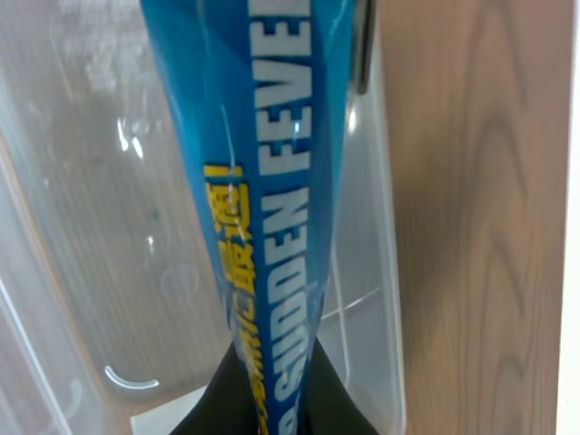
what's the real distance pixel (375, 196) to pixel (151, 140)
In cm, please. Round it. Reply in plain English.
Around 15 centimeters.
If you measured from the camera, would pixel (151, 140) or pixel (473, 24) be closer? Reply in plain English.
Pixel (151, 140) is in front.
Depth reading at pixel (442, 152) (cm)? Round it. Reply in plain English.
29 centimeters or so.
